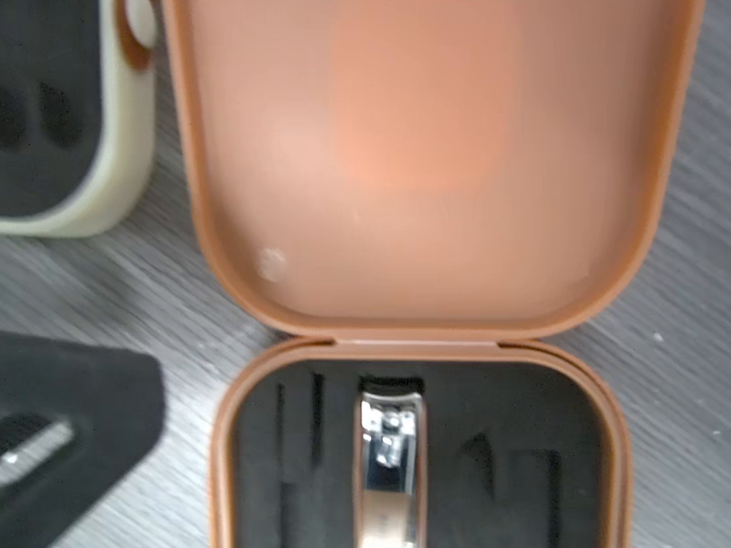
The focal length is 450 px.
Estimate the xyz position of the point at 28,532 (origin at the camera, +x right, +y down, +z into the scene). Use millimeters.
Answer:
(-48, 34, 63)

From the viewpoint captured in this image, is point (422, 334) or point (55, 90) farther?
point (55, 90)

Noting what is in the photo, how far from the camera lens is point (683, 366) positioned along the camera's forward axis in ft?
0.400

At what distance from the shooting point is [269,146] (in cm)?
10.3

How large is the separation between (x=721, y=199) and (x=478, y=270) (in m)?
0.074

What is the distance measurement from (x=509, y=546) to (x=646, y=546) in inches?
1.85

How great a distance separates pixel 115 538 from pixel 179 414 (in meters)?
0.044

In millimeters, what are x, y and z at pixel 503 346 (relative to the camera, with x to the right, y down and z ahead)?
(33, 16, 106)

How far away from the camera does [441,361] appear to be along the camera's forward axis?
0.354 feet

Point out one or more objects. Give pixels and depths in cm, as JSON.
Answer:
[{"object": "brown clipper", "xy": [387, 512], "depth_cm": 10.8}, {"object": "brown case", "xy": [612, 477], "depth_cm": 10.4}]

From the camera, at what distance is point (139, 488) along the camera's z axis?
13.7 cm

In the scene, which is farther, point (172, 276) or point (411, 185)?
point (172, 276)

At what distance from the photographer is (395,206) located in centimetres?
10.3

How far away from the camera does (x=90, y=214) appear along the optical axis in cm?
11.8

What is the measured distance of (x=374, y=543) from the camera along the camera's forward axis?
10.8cm

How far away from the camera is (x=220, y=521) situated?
4.52 inches

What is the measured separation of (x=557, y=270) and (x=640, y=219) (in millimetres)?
19
